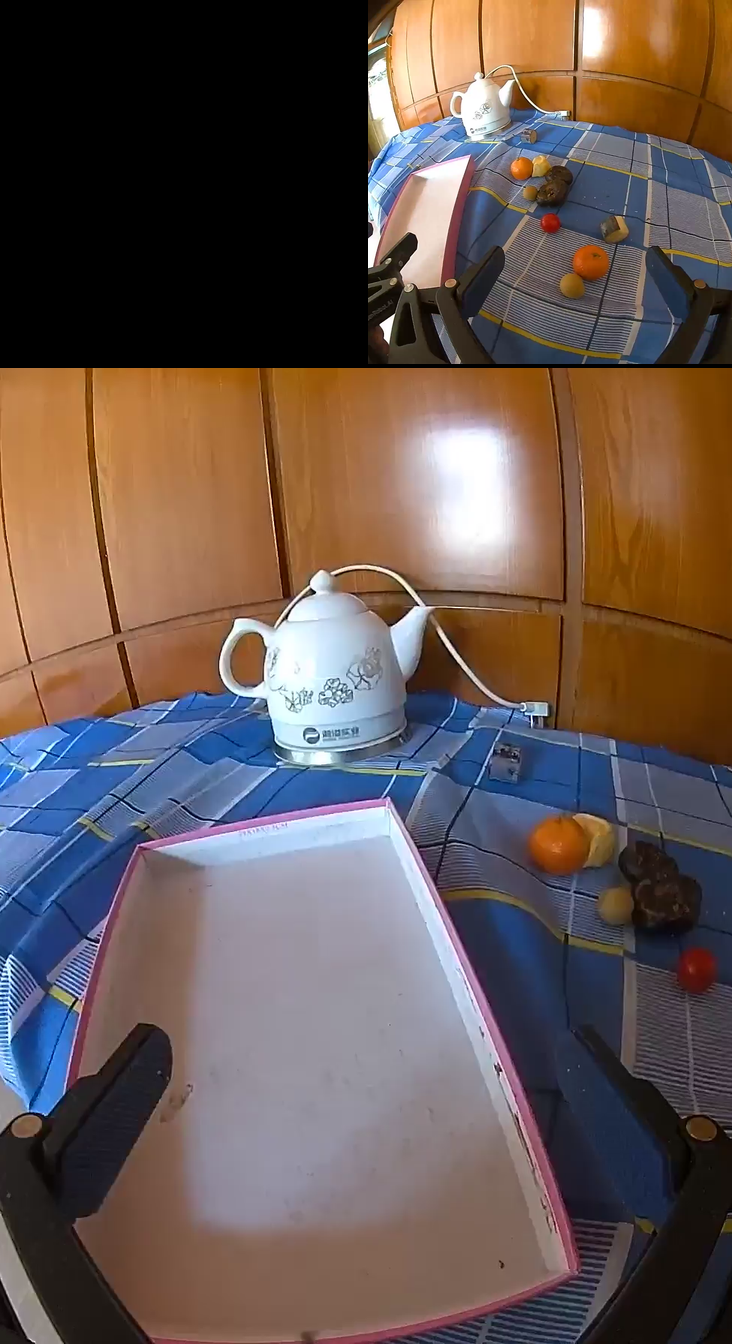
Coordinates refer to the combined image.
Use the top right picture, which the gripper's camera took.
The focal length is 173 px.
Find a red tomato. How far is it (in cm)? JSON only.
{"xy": [550, 223], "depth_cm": 21.4}
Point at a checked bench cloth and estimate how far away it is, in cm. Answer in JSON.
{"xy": [690, 196], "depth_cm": 28.5}
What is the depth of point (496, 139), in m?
0.398
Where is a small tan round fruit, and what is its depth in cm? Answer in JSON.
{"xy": [571, 285], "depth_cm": 15.6}
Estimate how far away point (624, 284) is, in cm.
17.5
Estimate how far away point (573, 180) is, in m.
0.305
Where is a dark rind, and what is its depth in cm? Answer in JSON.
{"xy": [614, 229], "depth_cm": 19.9}
